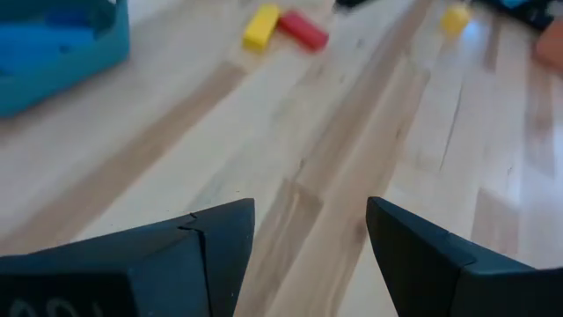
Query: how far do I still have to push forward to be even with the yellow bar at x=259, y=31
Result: 25.1 cm.
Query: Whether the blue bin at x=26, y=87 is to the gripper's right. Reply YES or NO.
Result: NO.
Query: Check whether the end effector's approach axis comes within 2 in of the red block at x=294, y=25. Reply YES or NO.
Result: NO.
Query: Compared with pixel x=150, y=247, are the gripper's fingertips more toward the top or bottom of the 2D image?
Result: Top.
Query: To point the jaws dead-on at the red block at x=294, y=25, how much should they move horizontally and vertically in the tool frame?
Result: Right: 0.1 cm, then up: 9.3 cm.
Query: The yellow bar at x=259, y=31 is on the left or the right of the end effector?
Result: Left.
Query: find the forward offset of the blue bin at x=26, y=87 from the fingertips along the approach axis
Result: 11.5 cm.
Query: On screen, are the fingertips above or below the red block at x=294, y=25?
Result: Below.
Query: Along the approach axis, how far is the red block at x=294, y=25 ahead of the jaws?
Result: 28.0 cm.
